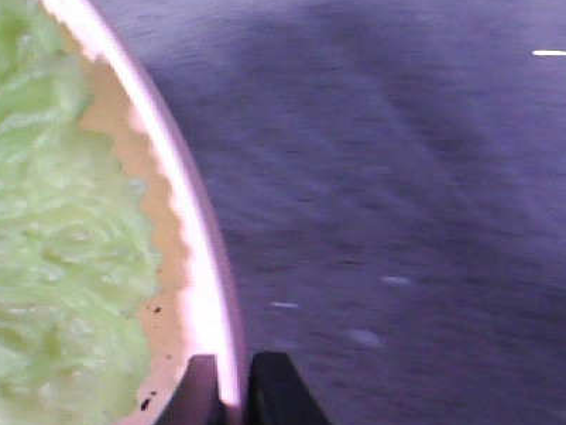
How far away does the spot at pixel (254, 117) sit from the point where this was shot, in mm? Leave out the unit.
262
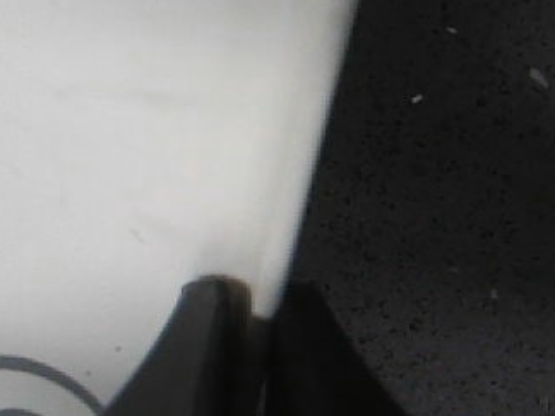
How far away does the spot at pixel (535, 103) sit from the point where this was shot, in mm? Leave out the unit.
262
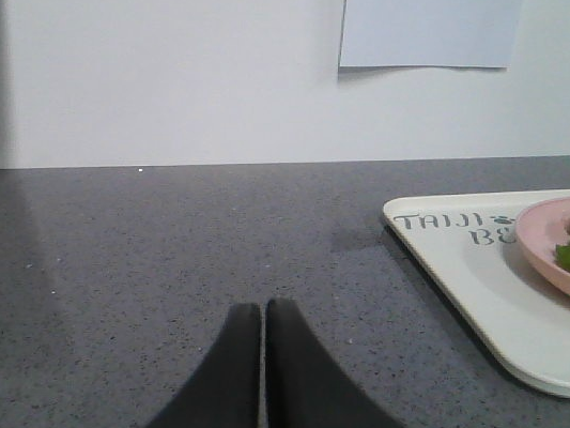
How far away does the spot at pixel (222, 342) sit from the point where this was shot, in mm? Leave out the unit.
95
